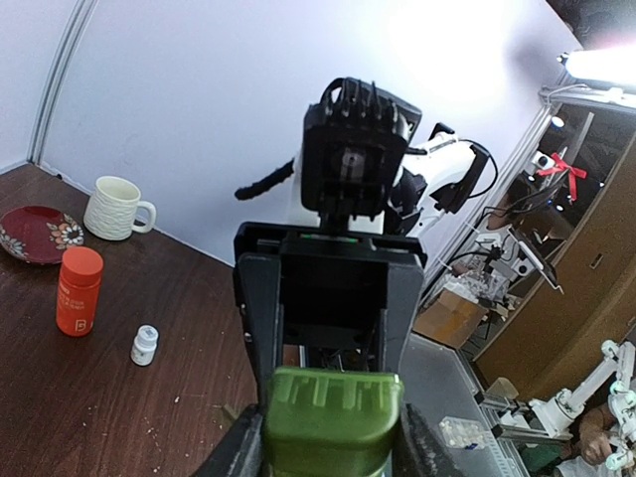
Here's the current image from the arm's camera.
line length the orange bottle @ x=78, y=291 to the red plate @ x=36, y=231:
23.3cm.
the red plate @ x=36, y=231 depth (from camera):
40.6cm.
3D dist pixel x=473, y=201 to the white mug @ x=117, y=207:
75.5cm.
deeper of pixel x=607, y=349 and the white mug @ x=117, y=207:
Pixel x=607, y=349.
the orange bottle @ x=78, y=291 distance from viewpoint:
30.5cm.
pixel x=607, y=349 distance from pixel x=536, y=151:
60.5cm.
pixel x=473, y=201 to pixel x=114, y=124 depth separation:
15.5cm.
